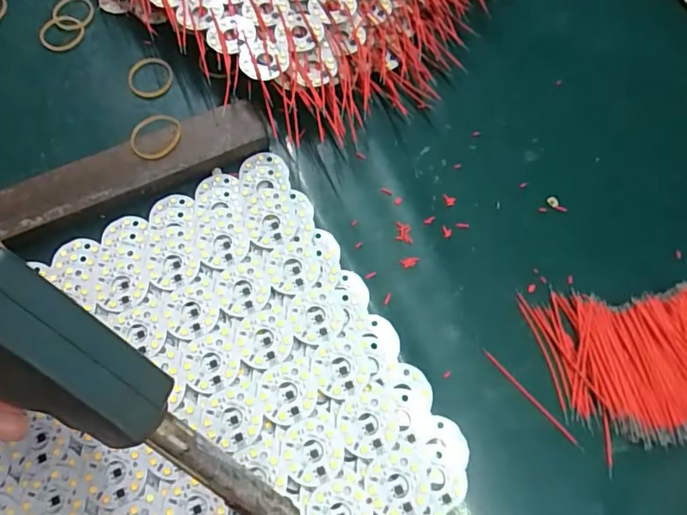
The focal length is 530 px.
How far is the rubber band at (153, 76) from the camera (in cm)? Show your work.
Opposite edges: (127, 78), (174, 78)
Actual size: about 3.2 cm
Size in pixels = 174 - 127 = 47 px
Distance from the camera = focal length * actual size / size in pixels = 530 * 3.2 / 47 = 36.1 cm
